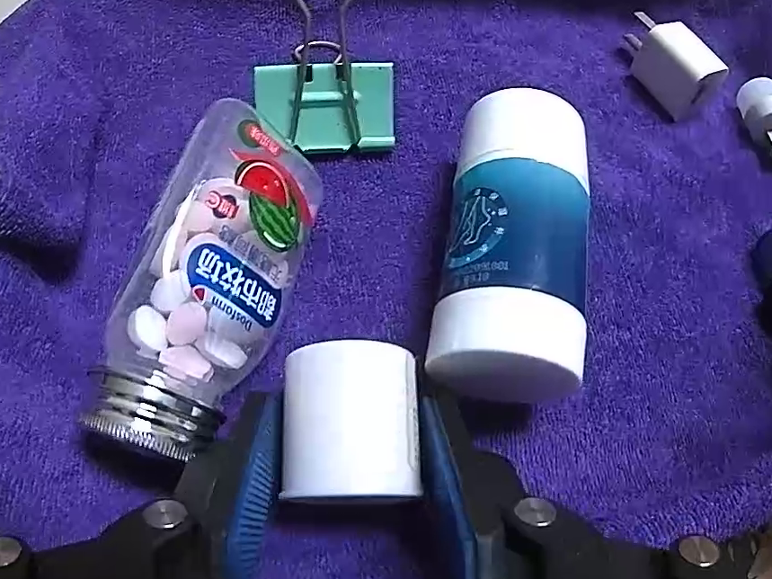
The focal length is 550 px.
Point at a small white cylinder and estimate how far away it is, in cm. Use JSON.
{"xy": [349, 396], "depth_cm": 10.4}
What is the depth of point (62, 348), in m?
0.123
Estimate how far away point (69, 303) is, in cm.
13.4
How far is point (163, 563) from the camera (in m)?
0.067
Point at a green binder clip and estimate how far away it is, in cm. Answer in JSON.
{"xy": [329, 108], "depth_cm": 15.6}
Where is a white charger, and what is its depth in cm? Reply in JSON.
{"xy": [673, 64], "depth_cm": 16.7}
